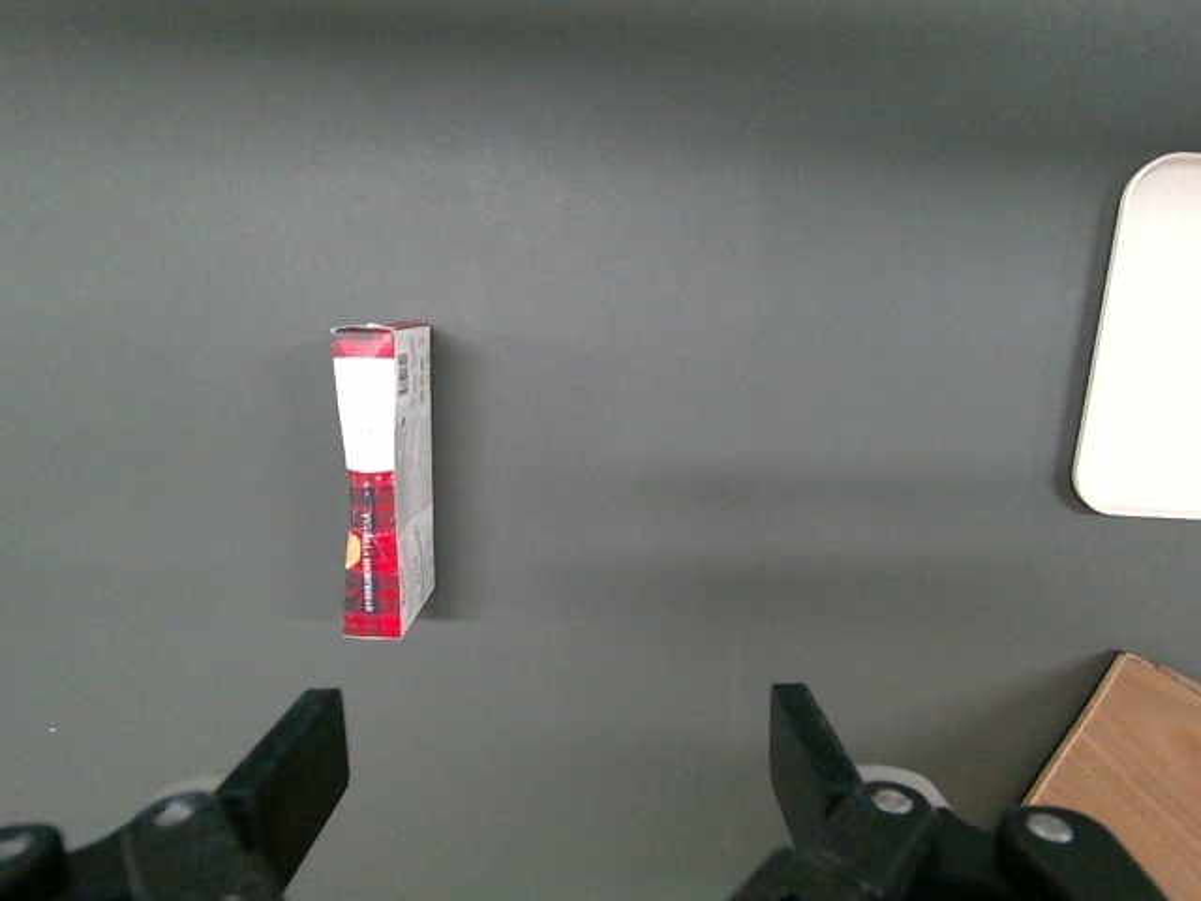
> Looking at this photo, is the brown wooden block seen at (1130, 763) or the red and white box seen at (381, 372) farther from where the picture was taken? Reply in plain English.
Probably the brown wooden block.
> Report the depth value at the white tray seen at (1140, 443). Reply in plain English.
About 549 mm from the camera.
